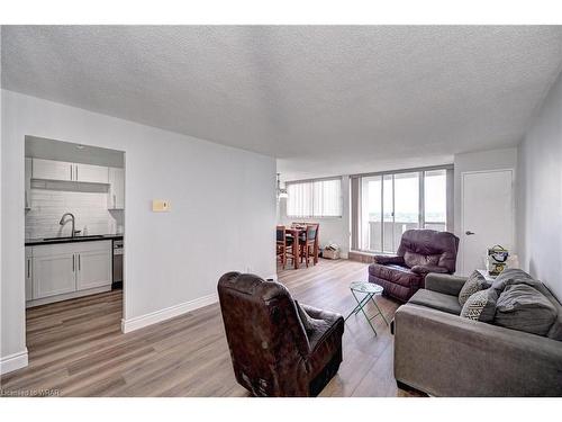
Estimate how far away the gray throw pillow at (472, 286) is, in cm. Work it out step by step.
Edge pixels: (458, 302), (489, 281)
Real span ≈ 36.0 cm
Apparent span = √((489 - 458)² + (302 - 281)²) = 37 px
Focal length ≈ 240 px
Distance = focal length × real span / apparent span = 240 × 36.0 / 37 = 233.5 cm
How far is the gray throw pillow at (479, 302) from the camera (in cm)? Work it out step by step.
Edge pixels: (461, 310), (496, 310)
Real span ≈ 24.5 cm
Apparent span = 496 - 461 = 35 px
Distance = focal length × real span / apparent span = 240 × 24.5 / 35 = 168.0 cm
